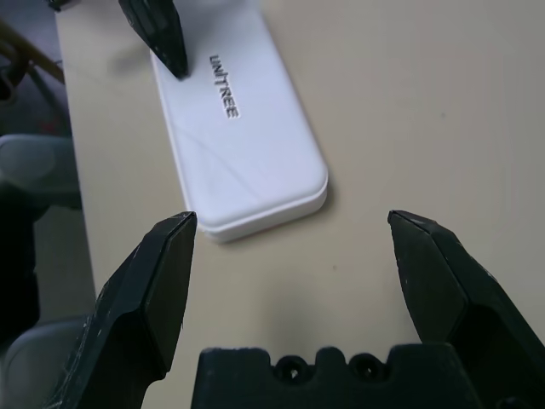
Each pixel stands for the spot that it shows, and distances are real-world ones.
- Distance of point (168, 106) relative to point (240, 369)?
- About 8.4 inches.
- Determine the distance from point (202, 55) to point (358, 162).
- About 5.5 inches.
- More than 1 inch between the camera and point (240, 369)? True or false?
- True.
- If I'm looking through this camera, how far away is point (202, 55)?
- About 9.8 inches.
